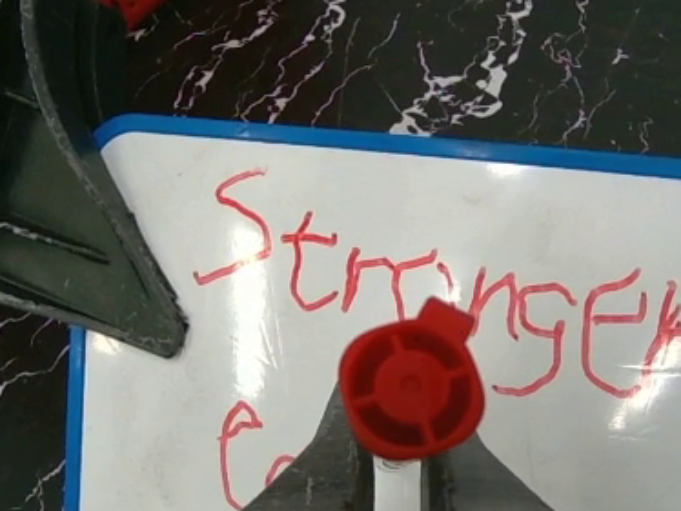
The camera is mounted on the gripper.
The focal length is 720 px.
Q: Give the depth of the point at 569,388 relative to the camera.
A: ~20.7 cm
Q: Where along the depth axis is the point at 254,75, counting from the camera?
A: ~51.1 cm
Q: In terms of depth, which comes first from the camera: the point at 166,368 or the point at 638,411?
A: the point at 638,411
Q: Compute the depth of the point at 443,155 in camera coordinates.
A: ~21.6 cm
Q: Is the gap between the camera and the point at 11,166 smaller than 16 cm?
A: nope
Q: Say the depth of the point at 223,311.
A: ~23.6 cm
